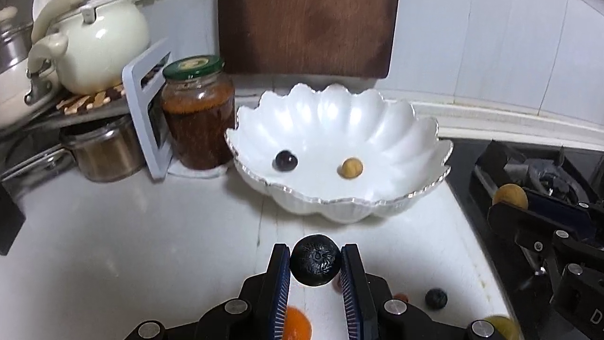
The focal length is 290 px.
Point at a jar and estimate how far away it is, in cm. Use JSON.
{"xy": [198, 113], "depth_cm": 32.9}
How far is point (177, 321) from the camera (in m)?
0.222
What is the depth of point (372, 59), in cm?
42.1
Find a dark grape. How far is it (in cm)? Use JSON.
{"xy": [284, 161], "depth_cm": 37.1}
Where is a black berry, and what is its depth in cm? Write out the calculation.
Position in the image: (316, 260)
Edges: (296, 280), (334, 242)
Apparent size = √((334 − 296)² + (280 − 242)²) = 54 px
Actual size ≈ 2.3 cm
Depth = focal length × actual size / apparent size = 290 × 2.3 / 54 = 12.4 cm
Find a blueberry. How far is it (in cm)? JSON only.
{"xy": [436, 299], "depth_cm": 23.6}
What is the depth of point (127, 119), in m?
0.332
